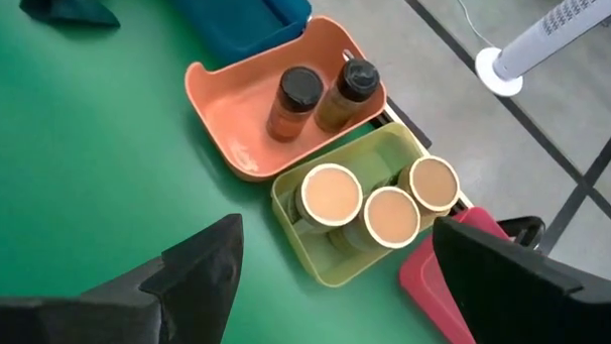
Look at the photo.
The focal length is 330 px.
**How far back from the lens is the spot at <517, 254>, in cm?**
7.5 centimeters

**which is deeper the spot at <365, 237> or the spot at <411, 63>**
the spot at <411, 63>

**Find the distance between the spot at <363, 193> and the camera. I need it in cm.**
42.5 centimeters

